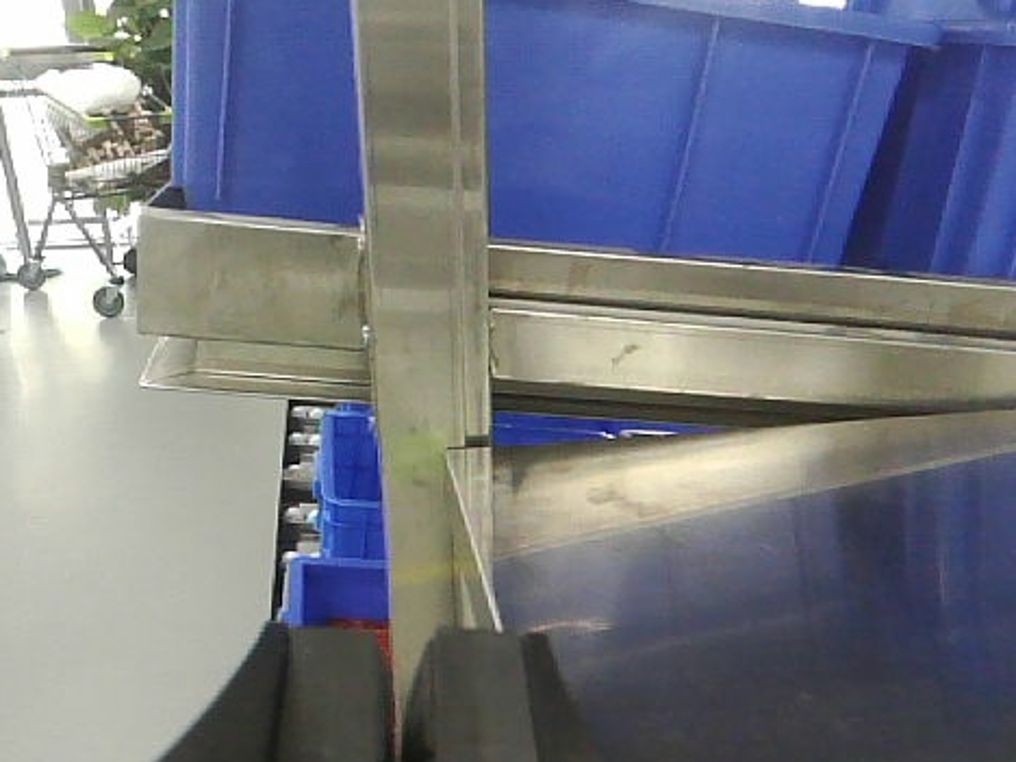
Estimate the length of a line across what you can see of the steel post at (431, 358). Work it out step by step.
Actual span ≈ 6.1 cm
Opposite edges: (370, 360), (488, 357)
Apparent span = √((488 - 370)² + (360 - 357)²) = 118 px
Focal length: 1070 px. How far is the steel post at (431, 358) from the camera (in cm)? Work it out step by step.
Depth = focal length · actual span / apparent span = 1070 · 6.1 / 118 = 55.3 cm
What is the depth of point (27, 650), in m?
1.789
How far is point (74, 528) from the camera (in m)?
2.228
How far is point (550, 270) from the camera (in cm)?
58.8
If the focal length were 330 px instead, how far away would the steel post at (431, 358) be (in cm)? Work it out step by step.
Depth = focal length · actual span / apparent span = 330 · 6.1 / 118 = 17.1 cm
